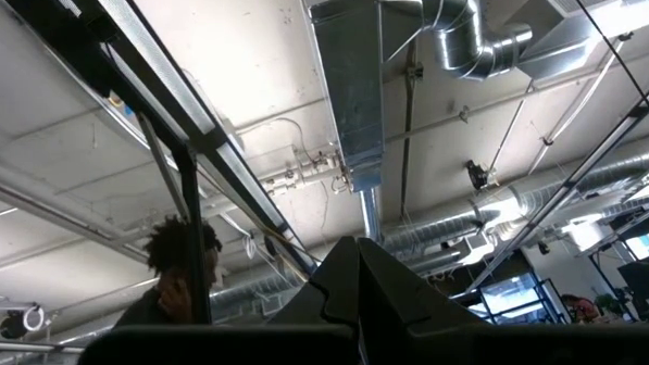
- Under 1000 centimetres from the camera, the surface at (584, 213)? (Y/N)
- Y
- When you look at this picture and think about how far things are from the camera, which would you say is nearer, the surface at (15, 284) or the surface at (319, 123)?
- the surface at (319, 123)
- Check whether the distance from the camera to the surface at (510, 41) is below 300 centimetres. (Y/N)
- Y
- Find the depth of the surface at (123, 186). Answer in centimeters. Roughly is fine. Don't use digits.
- two hundred sixty-five centimetres
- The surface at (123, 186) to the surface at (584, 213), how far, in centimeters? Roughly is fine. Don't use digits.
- five hundred forty-one centimetres
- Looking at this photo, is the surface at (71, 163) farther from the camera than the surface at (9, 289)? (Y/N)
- N
